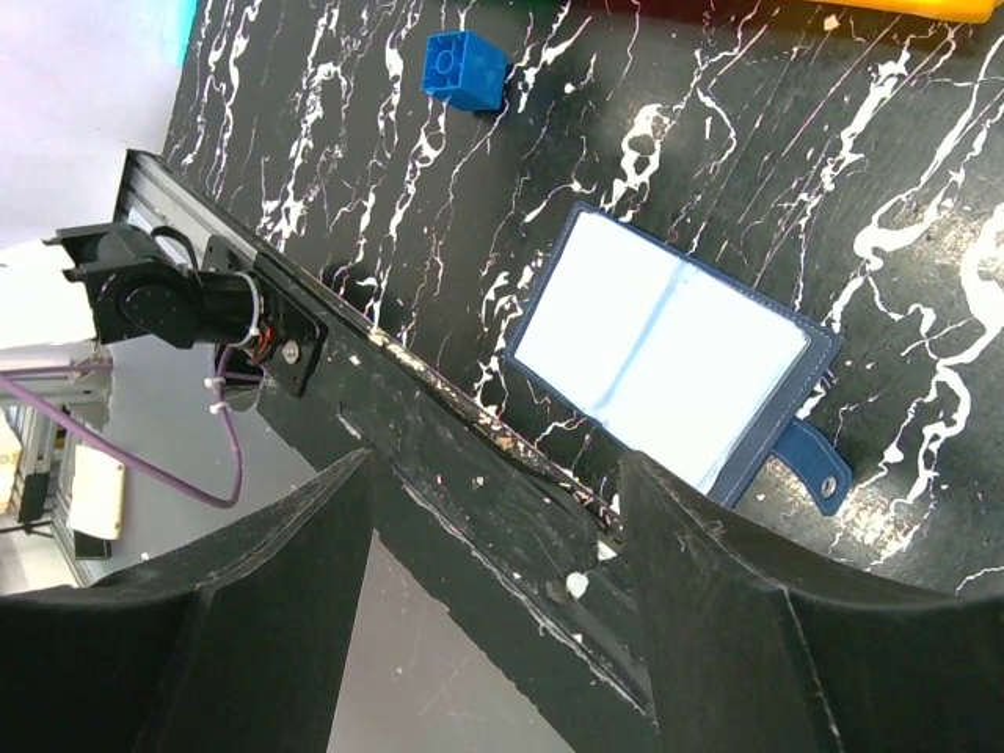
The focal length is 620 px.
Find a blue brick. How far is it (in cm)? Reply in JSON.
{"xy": [465, 69], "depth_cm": 35.0}
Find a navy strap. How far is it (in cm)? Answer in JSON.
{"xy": [803, 447], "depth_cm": 27.9}
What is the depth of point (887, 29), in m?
0.260
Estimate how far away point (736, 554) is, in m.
0.084
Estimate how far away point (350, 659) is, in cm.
49.0
